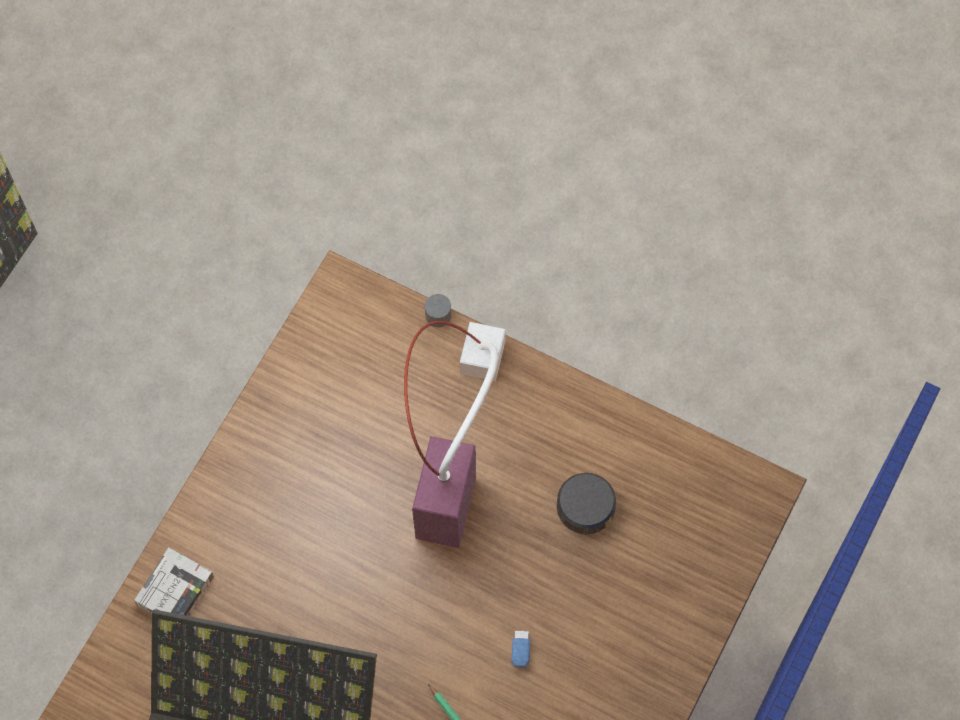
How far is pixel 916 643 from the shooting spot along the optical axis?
3.670 metres

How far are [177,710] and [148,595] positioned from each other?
0.565 ft

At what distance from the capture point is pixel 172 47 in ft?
13.699

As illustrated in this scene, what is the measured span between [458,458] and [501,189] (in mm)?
1321

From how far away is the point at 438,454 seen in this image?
2815 millimetres

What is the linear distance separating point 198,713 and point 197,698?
0.029 m

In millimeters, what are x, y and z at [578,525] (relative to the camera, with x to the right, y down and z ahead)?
(141, 237, 2883)

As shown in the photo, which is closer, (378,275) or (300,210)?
(378,275)

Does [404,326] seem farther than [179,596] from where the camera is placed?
Yes

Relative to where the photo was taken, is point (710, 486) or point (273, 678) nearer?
point (273, 678)

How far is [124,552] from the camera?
3.746 m

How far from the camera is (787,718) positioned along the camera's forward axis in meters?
3.617

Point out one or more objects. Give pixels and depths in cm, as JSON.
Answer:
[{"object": "can", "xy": [586, 503], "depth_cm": 289.3}, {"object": "box", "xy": [174, 585], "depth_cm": 285.7}]

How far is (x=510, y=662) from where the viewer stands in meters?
2.838

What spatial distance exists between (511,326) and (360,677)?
134.3 centimetres

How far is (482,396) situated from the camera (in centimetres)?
278.4

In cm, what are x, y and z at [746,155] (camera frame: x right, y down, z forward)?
(53.8, -41.3, 406.9)

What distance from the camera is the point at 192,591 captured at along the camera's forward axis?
9.363ft
